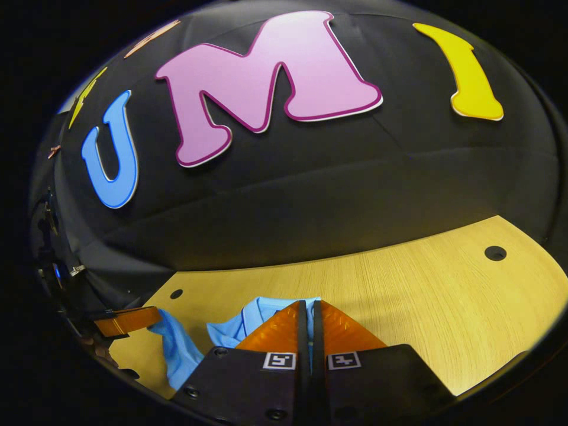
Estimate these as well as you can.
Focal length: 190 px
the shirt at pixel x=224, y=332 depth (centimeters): 30
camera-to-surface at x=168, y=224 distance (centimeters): 42
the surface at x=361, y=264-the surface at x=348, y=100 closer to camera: surface at x=348, y=100
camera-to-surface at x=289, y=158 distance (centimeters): 29
